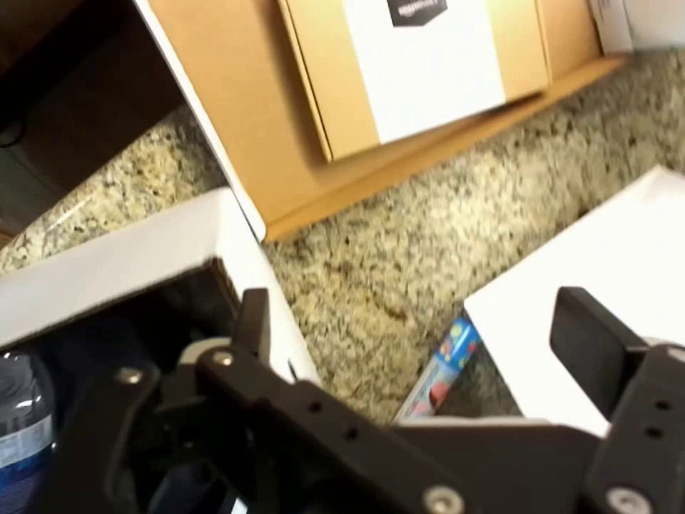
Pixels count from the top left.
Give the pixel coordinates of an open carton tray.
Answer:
<314, 193>
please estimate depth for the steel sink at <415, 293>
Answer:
I can't spot any steel sink.
